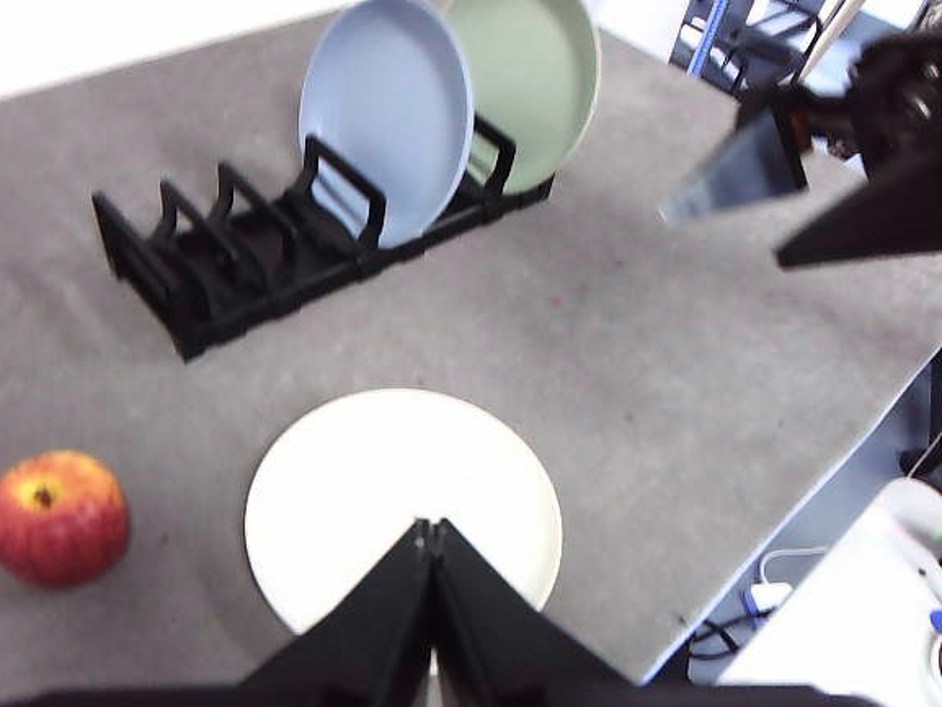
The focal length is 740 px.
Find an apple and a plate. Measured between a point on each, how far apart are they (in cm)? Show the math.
Apple: at (54, 515), depth ≈ 40.3 cm
Plate: at (389, 97), depth ≈ 63.0 cm
Offset across the image ≈ 35.9 cm
Depth offset = 63.0 - 40.3 = 22.7 cm
Total distance = sqrt(offset across the image^2 + depth offset^2) = sqrt(35.9^2 + 22.7^2) = 42.5 cm
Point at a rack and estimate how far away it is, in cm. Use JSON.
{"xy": [244, 268], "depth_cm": 59.1}
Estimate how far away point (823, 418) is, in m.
0.604
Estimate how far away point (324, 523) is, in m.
0.488
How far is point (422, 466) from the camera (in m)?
0.525
